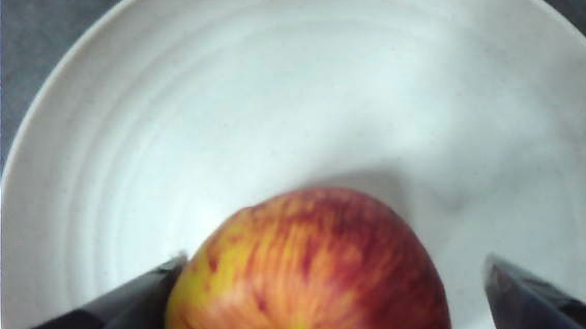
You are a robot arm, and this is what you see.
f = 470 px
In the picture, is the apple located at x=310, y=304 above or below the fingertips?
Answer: below
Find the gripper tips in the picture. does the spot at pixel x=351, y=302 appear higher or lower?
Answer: lower
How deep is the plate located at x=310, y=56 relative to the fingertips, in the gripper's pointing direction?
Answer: 4.0 centimetres
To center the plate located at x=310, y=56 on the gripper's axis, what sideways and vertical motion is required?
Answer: 0.9 centimetres left, then 5.5 centimetres up
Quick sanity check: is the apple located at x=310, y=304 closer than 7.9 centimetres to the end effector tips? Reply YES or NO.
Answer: YES
